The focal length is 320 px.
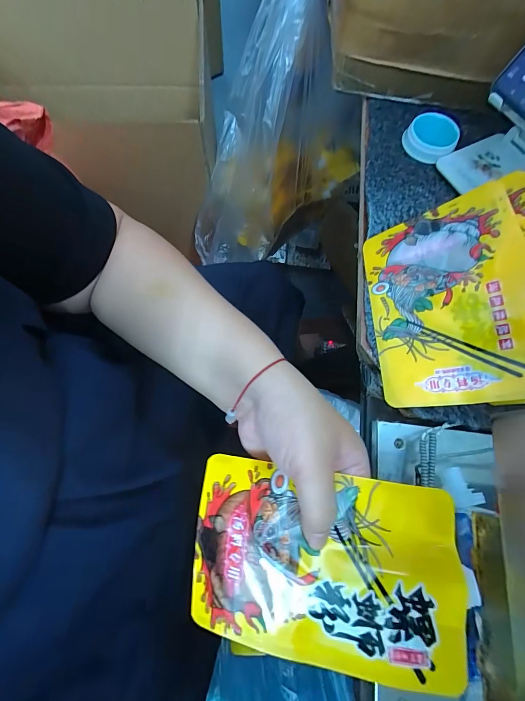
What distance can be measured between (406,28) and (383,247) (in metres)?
0.24

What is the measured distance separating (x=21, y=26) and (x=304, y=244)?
88.1 centimetres

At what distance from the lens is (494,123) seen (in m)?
0.38

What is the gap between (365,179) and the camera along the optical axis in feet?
1.22

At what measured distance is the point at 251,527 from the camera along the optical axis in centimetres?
22.4

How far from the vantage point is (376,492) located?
0.744ft

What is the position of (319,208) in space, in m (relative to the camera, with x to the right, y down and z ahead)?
(0.132, -0.330, 0.752)

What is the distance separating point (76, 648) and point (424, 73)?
0.67 meters

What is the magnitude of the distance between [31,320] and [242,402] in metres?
0.16

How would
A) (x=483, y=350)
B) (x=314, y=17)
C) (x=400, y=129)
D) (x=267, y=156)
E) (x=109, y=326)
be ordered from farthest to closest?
1. (x=267, y=156)
2. (x=314, y=17)
3. (x=400, y=129)
4. (x=109, y=326)
5. (x=483, y=350)

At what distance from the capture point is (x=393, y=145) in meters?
0.39

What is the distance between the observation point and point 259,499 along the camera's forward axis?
23.0 centimetres

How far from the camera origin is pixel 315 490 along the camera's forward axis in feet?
0.66

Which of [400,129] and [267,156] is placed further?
[267,156]

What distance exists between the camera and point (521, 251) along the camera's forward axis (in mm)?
270

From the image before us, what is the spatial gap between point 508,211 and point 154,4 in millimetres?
980

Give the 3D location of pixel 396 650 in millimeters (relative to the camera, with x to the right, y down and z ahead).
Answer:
(81, 182, 197)

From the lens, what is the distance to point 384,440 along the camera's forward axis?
290mm

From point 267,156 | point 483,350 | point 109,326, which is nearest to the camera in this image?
point 483,350

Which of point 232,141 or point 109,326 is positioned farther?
point 232,141

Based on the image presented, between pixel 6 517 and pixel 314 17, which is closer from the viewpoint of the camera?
pixel 6 517

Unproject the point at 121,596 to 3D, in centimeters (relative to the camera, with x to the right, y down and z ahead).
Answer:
(-13.4, 23.5, 30.8)

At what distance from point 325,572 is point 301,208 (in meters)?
0.71
